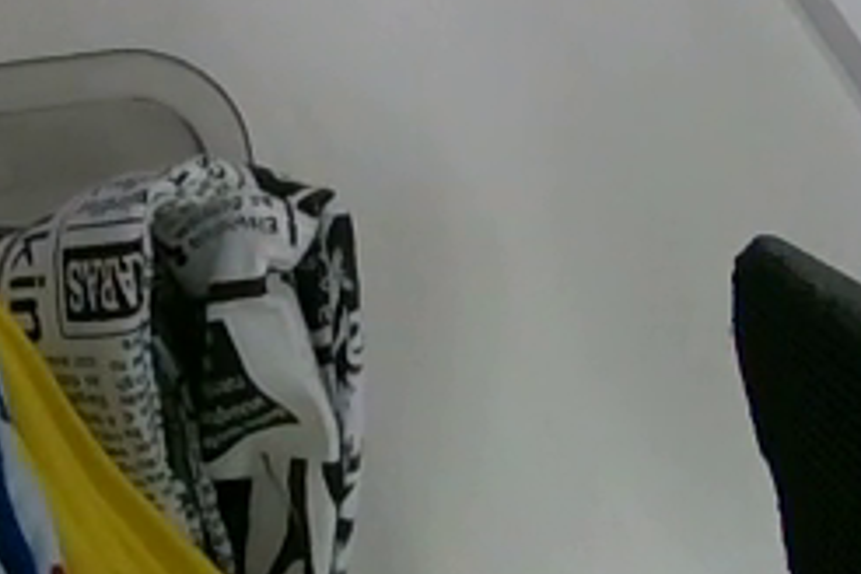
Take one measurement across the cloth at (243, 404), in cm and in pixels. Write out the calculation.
Physical size ≈ 7.5 cm
Edge pixels: (136, 483), (357, 322)
Size in pixels = √((357 - 136)² + (483 - 322)²) = 273 px
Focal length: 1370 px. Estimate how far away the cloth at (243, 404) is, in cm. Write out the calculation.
Depth = focal length · physical size / size in pixels = 1370 · 7.5 / 273 = 37.6 cm
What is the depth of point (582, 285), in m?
0.518
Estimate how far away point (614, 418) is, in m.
0.498
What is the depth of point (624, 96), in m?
0.548
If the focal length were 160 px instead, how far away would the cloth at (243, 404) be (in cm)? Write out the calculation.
Depth = focal length · physical size / size in pixels = 160 · 7.5 / 273 = 4.4 cm
